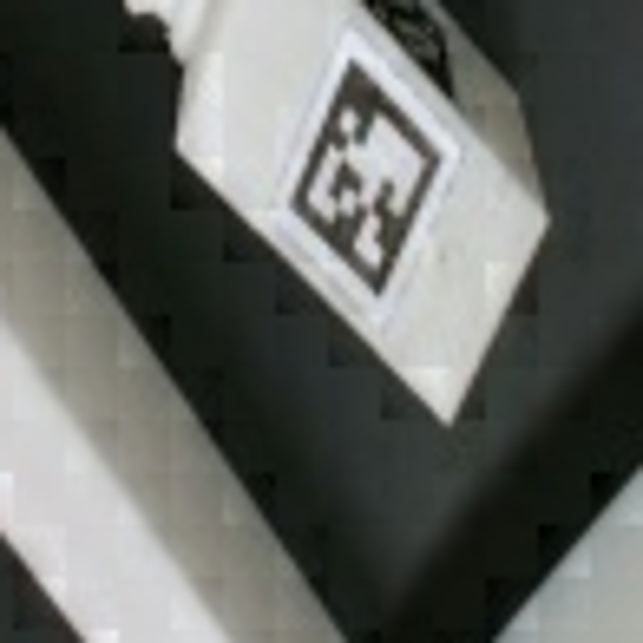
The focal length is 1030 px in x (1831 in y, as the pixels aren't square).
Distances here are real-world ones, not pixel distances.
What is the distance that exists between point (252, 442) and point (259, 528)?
0.035ft

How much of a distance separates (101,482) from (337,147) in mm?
61

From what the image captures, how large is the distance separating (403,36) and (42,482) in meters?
0.083

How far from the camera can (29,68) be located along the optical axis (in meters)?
0.204

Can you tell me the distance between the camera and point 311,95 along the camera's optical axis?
173 millimetres

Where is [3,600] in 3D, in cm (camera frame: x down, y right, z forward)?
(3.6, -7.3, 24.4)

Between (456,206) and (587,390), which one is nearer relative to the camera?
(456,206)

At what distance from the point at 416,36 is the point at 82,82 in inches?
2.70

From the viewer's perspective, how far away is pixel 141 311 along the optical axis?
0.728ft

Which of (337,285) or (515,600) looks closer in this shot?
(337,285)

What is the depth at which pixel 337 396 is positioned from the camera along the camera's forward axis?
229 mm

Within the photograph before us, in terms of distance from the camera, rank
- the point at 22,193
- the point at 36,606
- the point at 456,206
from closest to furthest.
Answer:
the point at 456,206 → the point at 22,193 → the point at 36,606

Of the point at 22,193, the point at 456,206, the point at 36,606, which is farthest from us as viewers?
the point at 36,606

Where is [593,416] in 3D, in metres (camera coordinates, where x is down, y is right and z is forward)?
(0.012, 0.061, 0.232)

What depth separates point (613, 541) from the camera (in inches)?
9.16

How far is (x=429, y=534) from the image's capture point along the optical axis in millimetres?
241

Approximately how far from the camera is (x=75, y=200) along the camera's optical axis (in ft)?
0.700

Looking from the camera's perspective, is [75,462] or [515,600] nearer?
[75,462]

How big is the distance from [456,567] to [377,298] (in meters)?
0.071

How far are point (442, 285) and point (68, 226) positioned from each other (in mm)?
80

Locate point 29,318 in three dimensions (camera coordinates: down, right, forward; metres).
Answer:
(0.000, -0.054, 0.195)

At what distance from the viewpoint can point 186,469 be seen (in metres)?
0.218

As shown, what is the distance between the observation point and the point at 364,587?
244 mm
